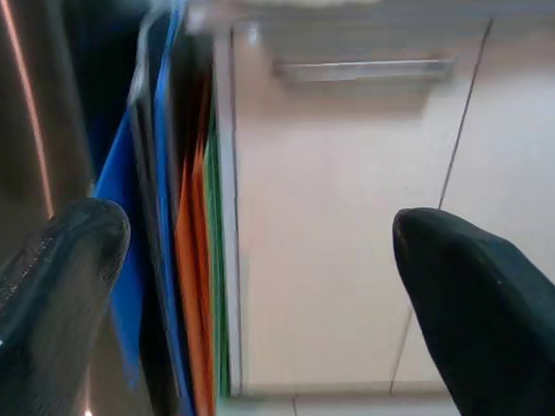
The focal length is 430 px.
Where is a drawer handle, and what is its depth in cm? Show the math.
Pixel: (401, 69)
Endpoints: (276, 74), (452, 69)
Apparent size = √((452 - 276)² + (74 - 69)²) = 176 px
True size ≈ 21.5 cm
Distance from the camera = focal length × true size / apparent size = 430 × 21.5 / 176 = 52.5 cm
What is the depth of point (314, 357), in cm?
80.4
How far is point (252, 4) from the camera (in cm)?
45.6
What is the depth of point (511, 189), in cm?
60.3
